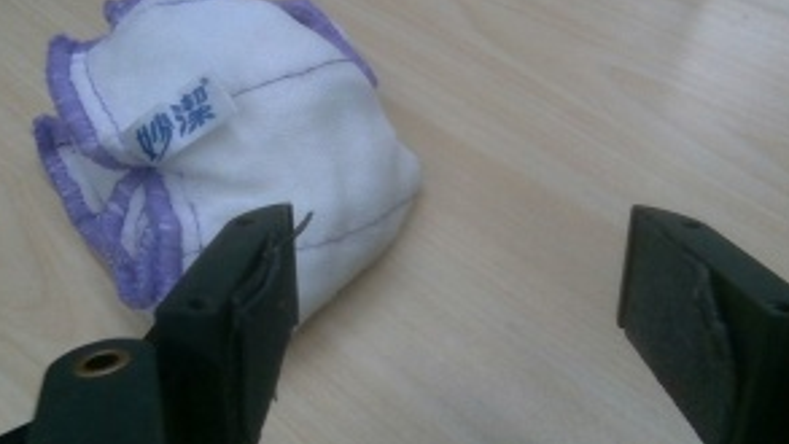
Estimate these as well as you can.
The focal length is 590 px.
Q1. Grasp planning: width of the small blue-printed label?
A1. about 1.0 centimeters

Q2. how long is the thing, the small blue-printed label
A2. about 2.6 centimeters

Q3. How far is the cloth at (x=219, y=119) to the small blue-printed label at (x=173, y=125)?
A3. about 1.0 centimeters

